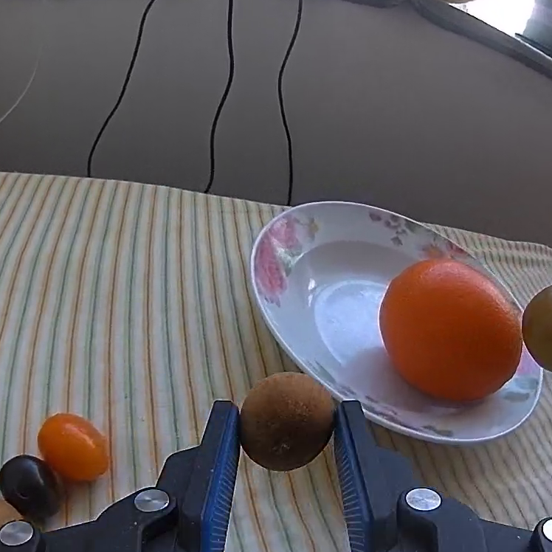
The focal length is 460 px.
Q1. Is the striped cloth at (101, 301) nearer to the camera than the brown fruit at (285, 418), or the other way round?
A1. brown fruit

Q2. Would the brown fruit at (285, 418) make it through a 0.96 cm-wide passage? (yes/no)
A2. no

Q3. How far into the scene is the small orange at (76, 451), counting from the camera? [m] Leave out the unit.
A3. 0.144

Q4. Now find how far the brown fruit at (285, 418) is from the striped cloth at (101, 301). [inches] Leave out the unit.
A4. 5.8

